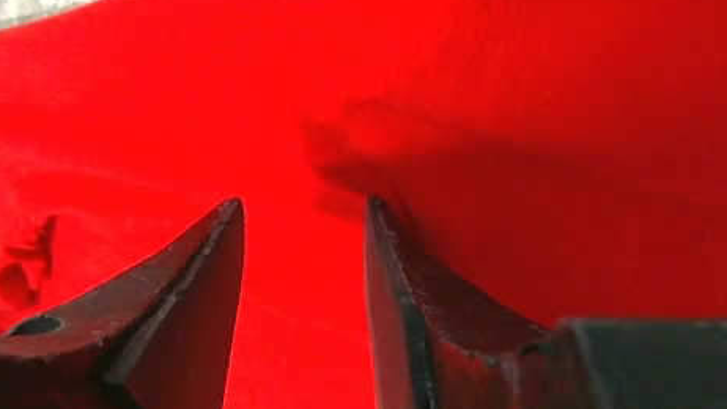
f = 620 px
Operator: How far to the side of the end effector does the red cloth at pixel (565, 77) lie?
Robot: 4.6 cm right.
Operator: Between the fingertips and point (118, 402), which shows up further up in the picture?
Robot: The fingertips.
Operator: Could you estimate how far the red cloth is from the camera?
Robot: 10.4 cm.
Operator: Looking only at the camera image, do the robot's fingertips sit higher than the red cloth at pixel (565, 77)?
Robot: No.
